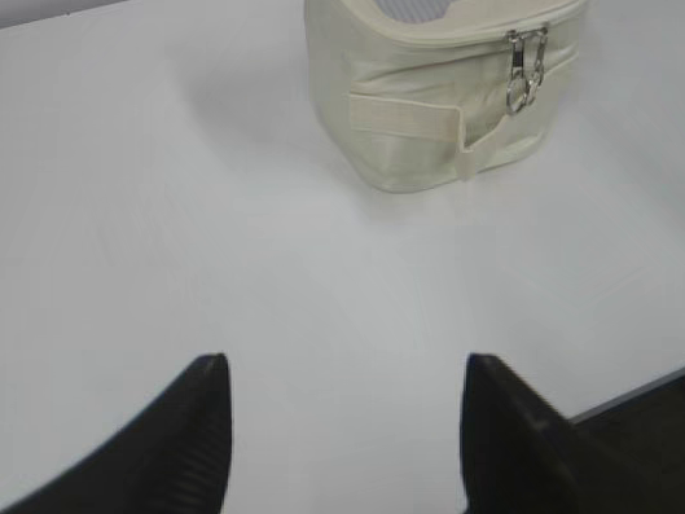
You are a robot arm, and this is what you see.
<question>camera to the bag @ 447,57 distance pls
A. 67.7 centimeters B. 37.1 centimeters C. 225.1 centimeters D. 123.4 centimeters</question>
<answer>B</answer>
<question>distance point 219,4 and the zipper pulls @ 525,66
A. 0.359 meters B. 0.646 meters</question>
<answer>A</answer>
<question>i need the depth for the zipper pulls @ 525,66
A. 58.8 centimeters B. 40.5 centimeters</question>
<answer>B</answer>
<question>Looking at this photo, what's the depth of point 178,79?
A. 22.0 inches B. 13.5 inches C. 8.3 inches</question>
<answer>A</answer>
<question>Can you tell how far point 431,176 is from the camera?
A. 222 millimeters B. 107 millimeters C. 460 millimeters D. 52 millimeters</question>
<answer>C</answer>
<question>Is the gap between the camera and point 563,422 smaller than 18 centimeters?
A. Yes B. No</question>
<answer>A</answer>
